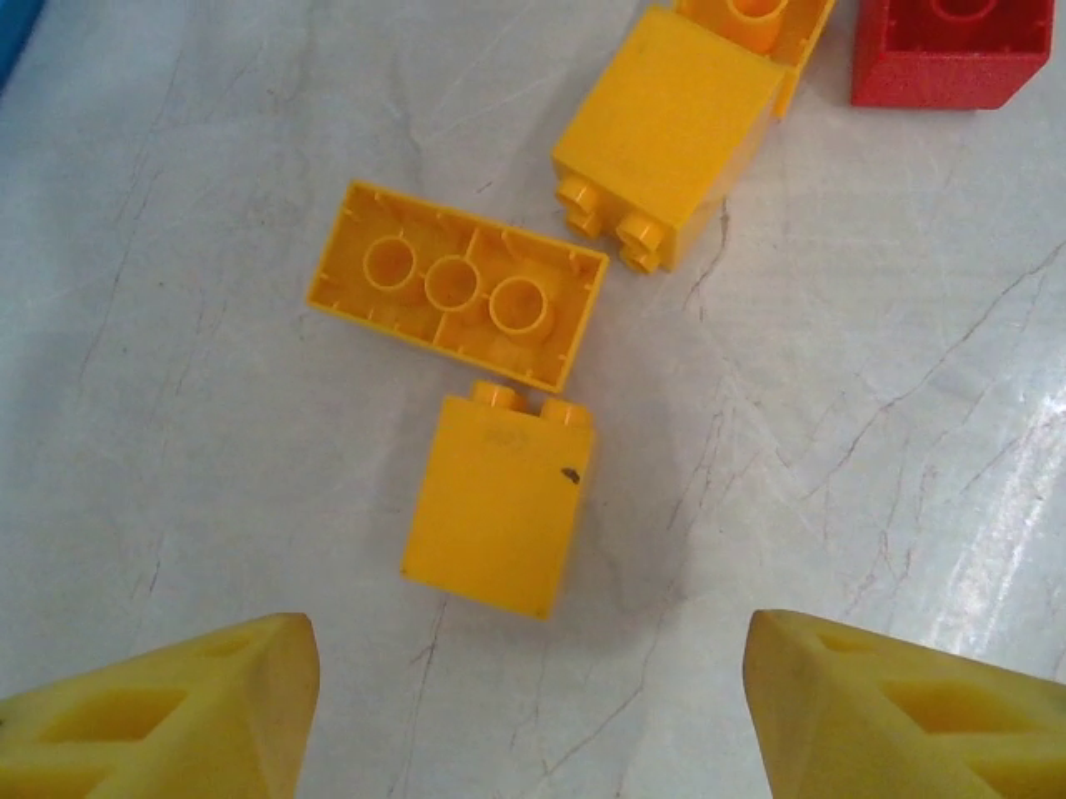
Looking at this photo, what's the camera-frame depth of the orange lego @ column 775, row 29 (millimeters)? About 142 mm
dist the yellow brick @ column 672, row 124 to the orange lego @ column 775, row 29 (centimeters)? About 3.7 cm
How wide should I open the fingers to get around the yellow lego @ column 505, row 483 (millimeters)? About 32 mm
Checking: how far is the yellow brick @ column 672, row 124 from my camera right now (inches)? About 5.2 in
